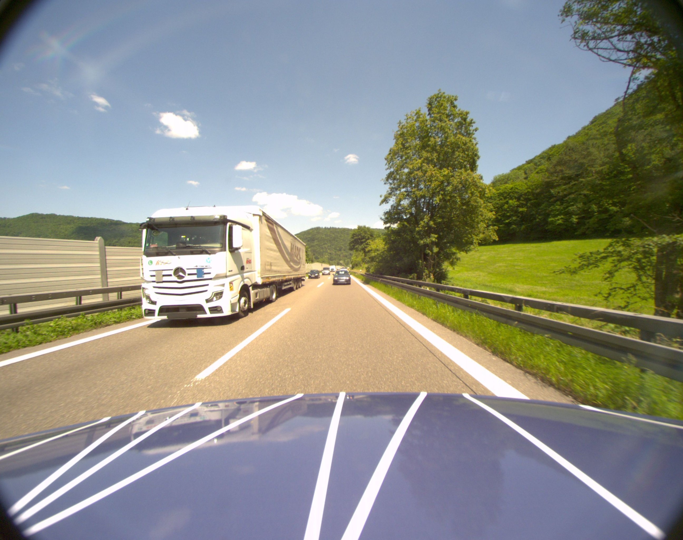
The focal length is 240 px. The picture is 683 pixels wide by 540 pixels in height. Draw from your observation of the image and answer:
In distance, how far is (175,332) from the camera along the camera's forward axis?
685 cm

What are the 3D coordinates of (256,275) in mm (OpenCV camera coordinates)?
(-3315, 95, 9195)

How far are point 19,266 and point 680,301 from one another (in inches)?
757

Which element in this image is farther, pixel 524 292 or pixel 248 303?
pixel 524 292

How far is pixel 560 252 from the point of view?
173 ft

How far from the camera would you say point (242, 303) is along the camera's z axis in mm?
7892

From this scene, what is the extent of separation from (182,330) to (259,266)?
341cm

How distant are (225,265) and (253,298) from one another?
2.30 m

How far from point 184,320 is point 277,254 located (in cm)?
615

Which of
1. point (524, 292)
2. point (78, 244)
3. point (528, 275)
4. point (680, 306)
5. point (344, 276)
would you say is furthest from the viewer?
point (528, 275)

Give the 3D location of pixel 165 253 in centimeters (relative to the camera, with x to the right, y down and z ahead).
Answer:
(-494, -53, 668)

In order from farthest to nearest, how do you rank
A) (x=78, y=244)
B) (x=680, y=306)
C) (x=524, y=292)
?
(x=524, y=292) → (x=78, y=244) → (x=680, y=306)

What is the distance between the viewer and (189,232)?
8269mm

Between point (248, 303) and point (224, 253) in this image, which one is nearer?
point (224, 253)

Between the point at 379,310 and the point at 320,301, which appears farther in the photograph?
the point at 320,301

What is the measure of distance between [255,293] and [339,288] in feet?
35.2

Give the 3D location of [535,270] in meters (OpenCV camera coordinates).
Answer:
(32.45, -0.28, 40.41)

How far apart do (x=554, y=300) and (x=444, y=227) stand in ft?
45.2

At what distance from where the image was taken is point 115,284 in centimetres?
1087

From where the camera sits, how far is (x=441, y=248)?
19.8 m

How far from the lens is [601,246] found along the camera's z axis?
52.7 m

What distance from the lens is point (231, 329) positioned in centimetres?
701

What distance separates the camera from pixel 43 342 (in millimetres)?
5750
